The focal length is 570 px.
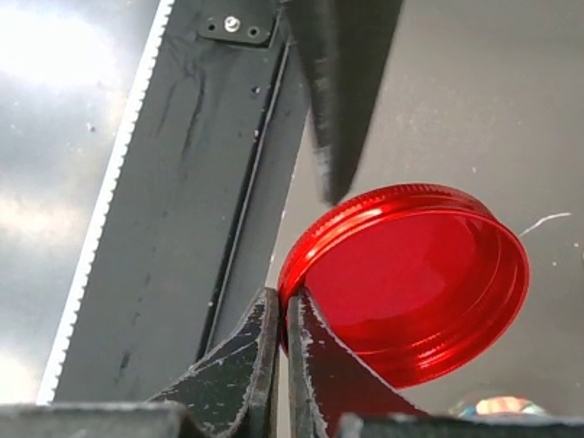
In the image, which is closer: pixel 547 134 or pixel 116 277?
pixel 547 134

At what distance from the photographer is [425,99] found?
0.47 meters

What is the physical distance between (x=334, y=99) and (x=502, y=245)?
0.186 feet

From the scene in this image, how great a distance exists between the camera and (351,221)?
5.28 inches

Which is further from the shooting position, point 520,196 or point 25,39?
point 25,39

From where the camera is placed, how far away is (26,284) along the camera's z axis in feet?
1.65

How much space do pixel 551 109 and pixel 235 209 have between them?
0.27 metres

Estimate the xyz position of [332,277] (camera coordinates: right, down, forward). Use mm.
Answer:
(11, 16, 153)

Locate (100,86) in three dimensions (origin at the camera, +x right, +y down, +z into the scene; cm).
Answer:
(-18.0, -12.4, 53.6)

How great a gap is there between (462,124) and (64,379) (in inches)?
15.39

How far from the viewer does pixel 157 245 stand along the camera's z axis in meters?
0.48

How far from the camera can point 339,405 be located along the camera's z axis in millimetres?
80

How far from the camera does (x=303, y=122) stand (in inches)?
19.36

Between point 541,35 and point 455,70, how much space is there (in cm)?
7.3

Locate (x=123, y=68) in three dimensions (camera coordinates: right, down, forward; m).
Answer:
(-0.158, -0.140, 0.535)

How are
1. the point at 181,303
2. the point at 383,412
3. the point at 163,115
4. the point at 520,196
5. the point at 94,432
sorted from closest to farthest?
1. the point at 94,432
2. the point at 383,412
3. the point at 520,196
4. the point at 181,303
5. the point at 163,115

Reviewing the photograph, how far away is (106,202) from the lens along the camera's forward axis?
50.4 cm

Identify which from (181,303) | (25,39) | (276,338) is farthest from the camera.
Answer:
(25,39)

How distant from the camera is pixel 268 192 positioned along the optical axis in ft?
1.58

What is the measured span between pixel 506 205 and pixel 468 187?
3.1cm

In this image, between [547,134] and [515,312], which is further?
[547,134]

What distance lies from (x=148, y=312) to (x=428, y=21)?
340mm

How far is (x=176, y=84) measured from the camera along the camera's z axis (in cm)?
51.6
